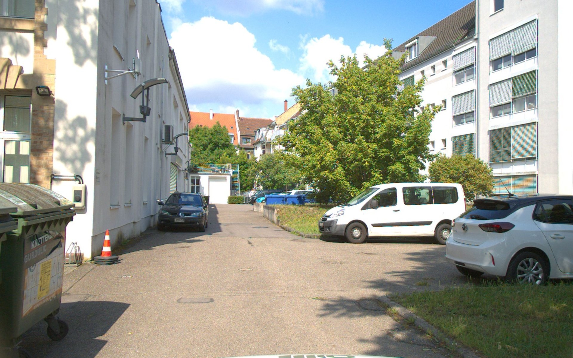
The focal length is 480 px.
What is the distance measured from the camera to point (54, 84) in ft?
33.6

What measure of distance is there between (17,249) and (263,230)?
17.5 m

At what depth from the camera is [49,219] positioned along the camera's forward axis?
3.88m

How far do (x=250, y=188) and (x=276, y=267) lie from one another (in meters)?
68.8

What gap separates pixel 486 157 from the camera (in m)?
34.2

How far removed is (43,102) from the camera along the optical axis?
1044cm

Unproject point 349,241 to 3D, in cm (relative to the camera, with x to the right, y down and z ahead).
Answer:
(184, 197, 1533)

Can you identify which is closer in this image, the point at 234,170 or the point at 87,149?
the point at 87,149

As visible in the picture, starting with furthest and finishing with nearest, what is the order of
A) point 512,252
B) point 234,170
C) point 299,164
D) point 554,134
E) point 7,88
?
point 234,170
point 554,134
point 299,164
point 7,88
point 512,252

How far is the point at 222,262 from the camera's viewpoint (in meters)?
10.0

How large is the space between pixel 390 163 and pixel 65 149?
16733 mm

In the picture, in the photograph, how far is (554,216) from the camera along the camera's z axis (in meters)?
7.90

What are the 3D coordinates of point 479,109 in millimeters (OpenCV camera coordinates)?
(13712, -4651, 35121)

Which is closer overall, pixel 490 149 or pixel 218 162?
pixel 490 149

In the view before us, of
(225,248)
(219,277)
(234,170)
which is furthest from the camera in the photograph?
(234,170)

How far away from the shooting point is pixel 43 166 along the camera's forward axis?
1040 centimetres

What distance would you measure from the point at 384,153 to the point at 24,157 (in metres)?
16.3

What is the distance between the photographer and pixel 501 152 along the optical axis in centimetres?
3286

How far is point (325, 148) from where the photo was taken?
79.0 ft

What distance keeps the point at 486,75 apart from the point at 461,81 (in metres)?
3.01

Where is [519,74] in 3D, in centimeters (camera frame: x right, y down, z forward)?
(1523, -650, 3220)

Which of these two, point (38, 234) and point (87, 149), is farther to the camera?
point (87, 149)

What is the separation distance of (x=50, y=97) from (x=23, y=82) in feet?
1.93
